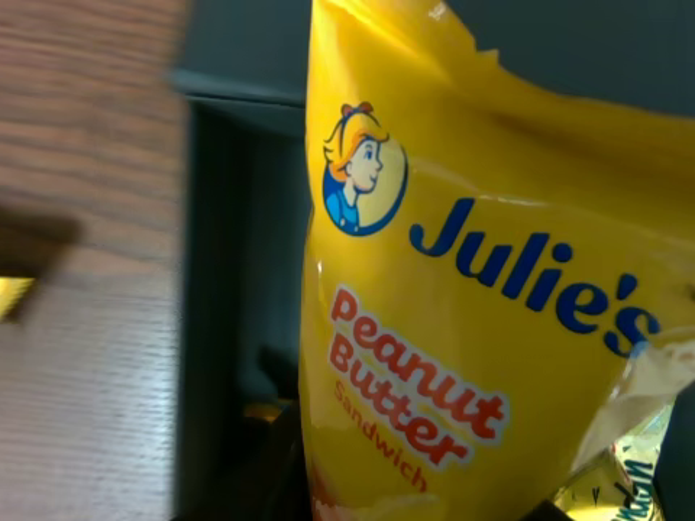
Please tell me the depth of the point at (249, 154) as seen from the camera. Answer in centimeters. 20.0 cm
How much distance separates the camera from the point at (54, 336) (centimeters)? 21.6 cm
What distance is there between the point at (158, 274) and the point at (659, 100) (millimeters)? 198 mm
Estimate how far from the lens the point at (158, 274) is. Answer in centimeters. 21.2 cm
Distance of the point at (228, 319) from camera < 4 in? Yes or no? no
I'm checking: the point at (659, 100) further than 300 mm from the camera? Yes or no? no
